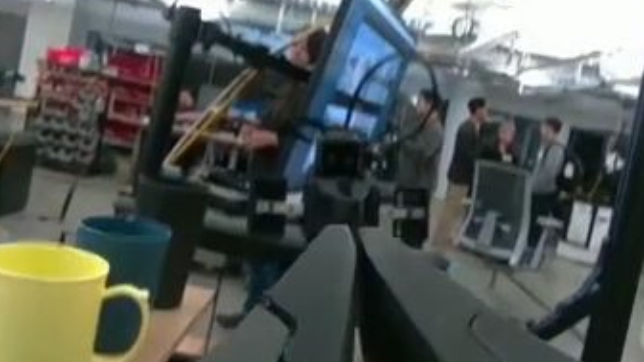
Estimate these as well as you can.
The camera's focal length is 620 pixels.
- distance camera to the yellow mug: 0.39m
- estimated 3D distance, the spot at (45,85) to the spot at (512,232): 3.51m
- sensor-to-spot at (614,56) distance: 4.63m
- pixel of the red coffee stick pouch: red coffee stick pouch not visible
